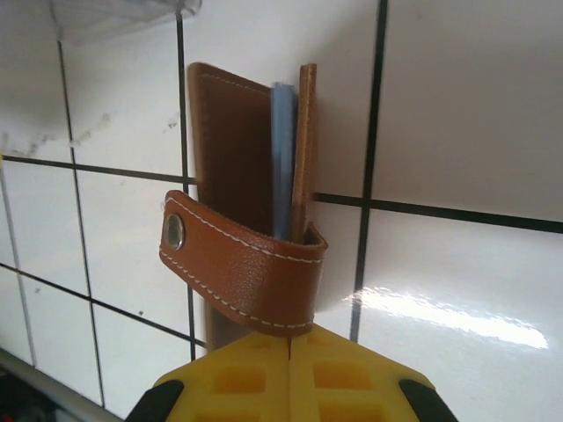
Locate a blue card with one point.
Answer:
(281, 149)

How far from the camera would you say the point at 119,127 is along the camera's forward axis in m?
0.206

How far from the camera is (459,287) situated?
0.447 feet

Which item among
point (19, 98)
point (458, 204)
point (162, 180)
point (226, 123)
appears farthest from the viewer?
point (19, 98)

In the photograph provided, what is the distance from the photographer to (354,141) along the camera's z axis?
144 mm

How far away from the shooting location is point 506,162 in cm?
12.0

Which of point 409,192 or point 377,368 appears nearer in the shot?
point 377,368

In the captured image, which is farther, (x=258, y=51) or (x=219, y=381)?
(x=258, y=51)

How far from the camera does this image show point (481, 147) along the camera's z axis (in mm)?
123

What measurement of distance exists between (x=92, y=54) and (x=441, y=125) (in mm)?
197

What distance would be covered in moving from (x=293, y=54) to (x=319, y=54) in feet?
0.040

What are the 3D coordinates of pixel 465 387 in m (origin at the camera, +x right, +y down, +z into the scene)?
(0.077, 0.072, 0.143)

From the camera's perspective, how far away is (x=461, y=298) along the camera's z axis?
0.449 feet

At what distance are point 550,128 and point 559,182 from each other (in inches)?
0.71

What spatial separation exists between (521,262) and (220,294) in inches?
4.35

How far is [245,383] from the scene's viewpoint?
70 mm

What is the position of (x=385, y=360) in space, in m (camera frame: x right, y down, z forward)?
(0.021, 0.030, 0.070)

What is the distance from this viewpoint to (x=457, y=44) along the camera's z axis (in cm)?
12.0
